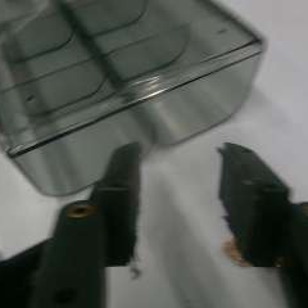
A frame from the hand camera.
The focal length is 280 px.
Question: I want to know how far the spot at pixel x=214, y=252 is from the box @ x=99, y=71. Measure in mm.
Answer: 137

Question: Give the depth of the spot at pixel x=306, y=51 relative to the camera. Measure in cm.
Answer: 20.1

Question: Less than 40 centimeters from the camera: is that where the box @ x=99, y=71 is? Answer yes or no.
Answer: Yes.

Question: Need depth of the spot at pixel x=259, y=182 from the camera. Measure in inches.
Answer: 3.0

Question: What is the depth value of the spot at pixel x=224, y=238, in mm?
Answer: 127

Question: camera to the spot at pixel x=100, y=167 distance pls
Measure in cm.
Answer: 13.7

